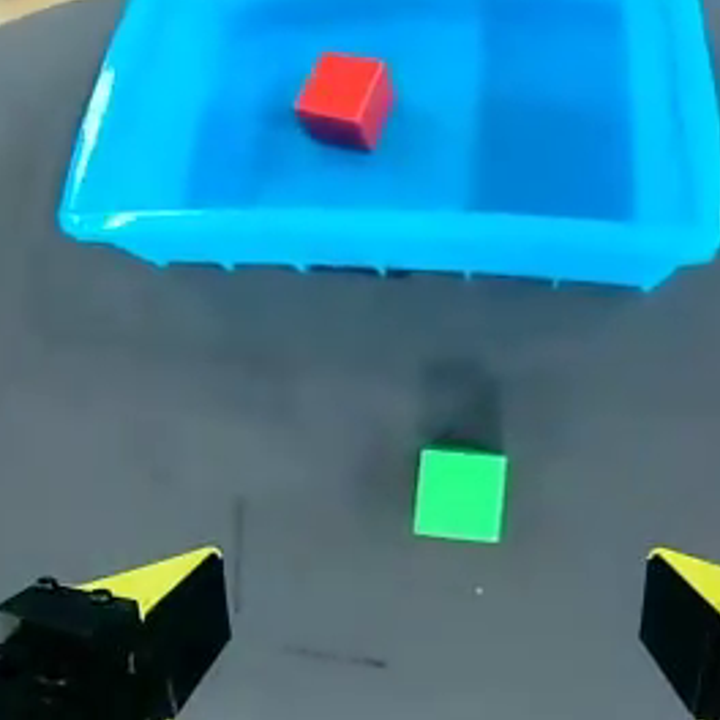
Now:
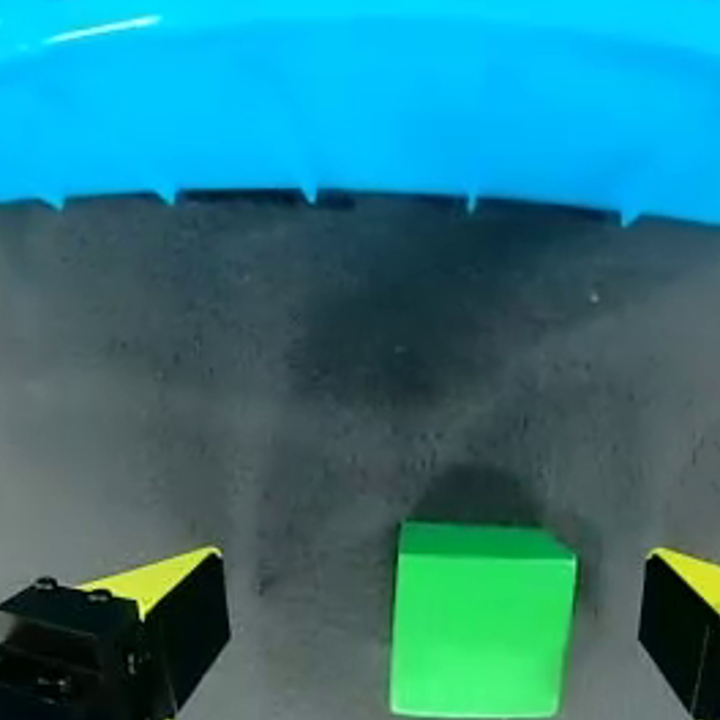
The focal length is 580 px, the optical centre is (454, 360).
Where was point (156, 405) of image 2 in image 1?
[298, 383]
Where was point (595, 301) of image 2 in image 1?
[537, 330]
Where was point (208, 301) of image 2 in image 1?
[328, 328]
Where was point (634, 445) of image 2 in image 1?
[556, 409]
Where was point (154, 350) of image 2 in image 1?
[297, 354]
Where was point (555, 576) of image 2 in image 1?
[496, 464]
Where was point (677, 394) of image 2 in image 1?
[583, 381]
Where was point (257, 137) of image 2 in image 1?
[358, 252]
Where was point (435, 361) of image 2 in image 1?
[449, 362]
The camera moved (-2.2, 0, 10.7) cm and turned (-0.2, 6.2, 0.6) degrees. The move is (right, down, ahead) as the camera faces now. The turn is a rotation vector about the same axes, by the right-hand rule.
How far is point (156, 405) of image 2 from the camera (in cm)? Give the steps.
In image 1: (298, 383)
Lens distortion: too large to triangulate
Depth ≈ 11.4 cm
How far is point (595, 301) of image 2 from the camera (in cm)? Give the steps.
In image 1: (537, 330)
Lens distortion: small
With the camera's turn undone = (537, 330) rotated by (0.2, -6.2, -0.6) degrees = (473, 328)
Parallax in x = 473 − 595 = -122 px
Pixels from centre = 473 − 454 = 19 px
Depth = (focal length × move right − pixels from centre × move ahead) ÷ parallax = (580 × (-2.2) − 19 × 10.7) ÷ (-122) = (-1276 − 203.3) ÷ (-122) = -1479.3 ÷ (-122) = 12.1 cm
